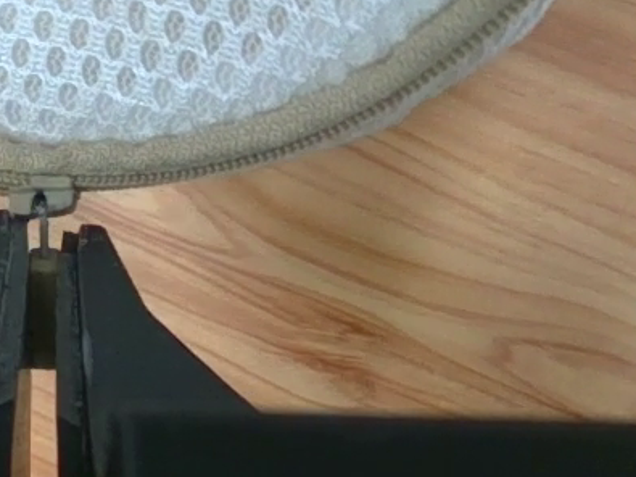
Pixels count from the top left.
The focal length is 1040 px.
> For my depth test, please say which of the spot at (248,76) and the spot at (578,136) is the farther object.
The spot at (578,136)
> Which is at a greater distance from the camera, the spot at (564,443) or the spot at (218,289)?
The spot at (218,289)
> Quick one: depth of the spot at (128,84)? Use cm.
12.8 centimetres
